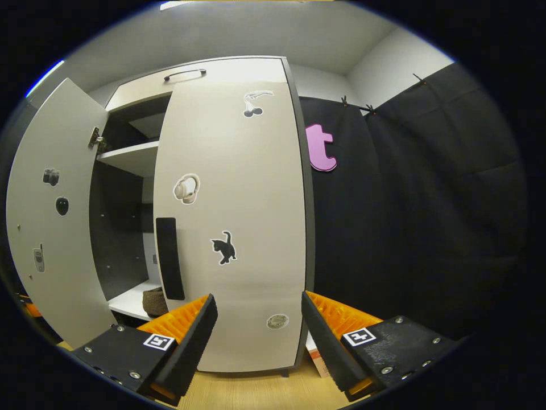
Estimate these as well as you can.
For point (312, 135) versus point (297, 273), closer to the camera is point (297, 273).
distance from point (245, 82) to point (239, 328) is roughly 22 inches
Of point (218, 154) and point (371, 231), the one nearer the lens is point (218, 154).
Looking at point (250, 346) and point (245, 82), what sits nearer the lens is point (250, 346).
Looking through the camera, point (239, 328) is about 10 inches away.
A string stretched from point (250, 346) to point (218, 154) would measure 16 inches.
